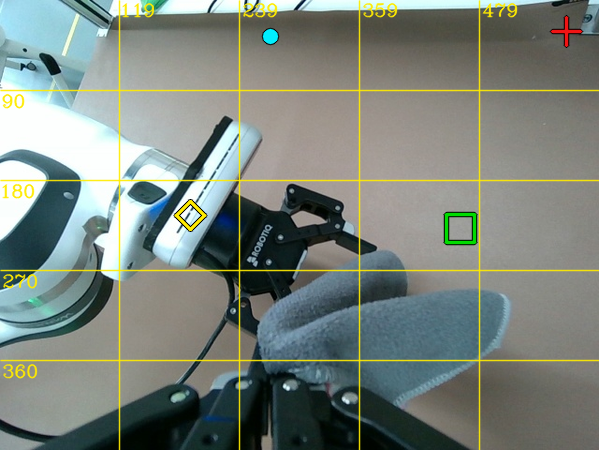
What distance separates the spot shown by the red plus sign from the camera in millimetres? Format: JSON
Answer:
{"answer_mm": 482}
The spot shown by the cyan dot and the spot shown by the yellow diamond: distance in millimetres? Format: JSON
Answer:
{"answer_mm": 594}
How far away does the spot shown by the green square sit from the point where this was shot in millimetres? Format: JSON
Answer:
{"answer_mm": 503}
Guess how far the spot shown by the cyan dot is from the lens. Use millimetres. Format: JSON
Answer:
{"answer_mm": 745}
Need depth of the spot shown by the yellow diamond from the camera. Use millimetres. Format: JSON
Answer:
{"answer_mm": 293}
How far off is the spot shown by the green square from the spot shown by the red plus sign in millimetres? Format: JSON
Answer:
{"answer_mm": 297}
